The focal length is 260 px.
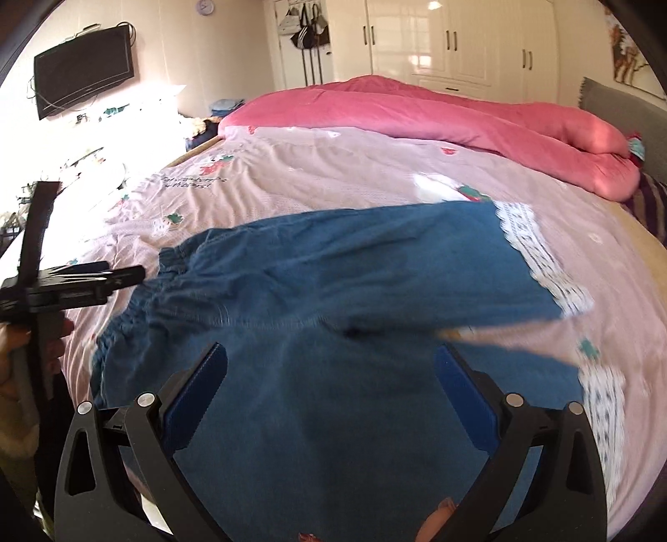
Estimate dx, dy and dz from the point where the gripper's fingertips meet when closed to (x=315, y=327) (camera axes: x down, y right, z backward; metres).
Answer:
(0.002, -0.013, -0.058)

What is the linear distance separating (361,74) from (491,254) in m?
2.648

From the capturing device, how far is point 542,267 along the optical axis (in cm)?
23.7

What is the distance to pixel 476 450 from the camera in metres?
0.118

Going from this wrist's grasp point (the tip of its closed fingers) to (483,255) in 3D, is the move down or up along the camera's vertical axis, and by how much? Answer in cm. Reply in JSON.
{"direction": "up", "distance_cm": 5.9}

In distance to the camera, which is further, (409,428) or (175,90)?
(175,90)

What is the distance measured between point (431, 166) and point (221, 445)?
51.5 centimetres

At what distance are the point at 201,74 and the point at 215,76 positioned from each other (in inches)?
7.67

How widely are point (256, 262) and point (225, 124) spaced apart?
87.4 centimetres

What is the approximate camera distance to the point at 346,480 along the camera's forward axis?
0.118 m

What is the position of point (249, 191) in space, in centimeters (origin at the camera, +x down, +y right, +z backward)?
(-15.0, -14.5, -42.4)

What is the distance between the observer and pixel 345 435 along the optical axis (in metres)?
0.139

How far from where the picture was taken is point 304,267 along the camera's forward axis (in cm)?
25.5

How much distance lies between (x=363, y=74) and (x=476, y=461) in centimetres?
285.1

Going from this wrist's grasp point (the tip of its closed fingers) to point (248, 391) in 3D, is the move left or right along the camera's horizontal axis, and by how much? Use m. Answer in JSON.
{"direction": "left", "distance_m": 0.061}

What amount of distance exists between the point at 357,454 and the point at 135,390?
183 millimetres

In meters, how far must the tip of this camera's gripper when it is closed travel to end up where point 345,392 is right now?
0.050

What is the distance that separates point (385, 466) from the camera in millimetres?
123

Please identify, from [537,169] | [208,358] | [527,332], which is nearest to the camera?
[208,358]

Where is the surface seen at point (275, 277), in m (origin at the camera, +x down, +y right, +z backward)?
(0.002, -0.054, -0.248)

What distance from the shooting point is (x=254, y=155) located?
0.577 meters

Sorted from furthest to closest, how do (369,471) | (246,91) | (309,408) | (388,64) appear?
(246,91) > (388,64) > (309,408) > (369,471)

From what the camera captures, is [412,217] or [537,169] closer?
[412,217]

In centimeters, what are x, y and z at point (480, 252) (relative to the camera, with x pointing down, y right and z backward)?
(-2.6, 17.1, -25.6)

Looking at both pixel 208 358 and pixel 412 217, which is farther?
pixel 412 217

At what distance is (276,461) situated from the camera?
0.129 meters

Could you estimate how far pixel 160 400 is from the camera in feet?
0.200
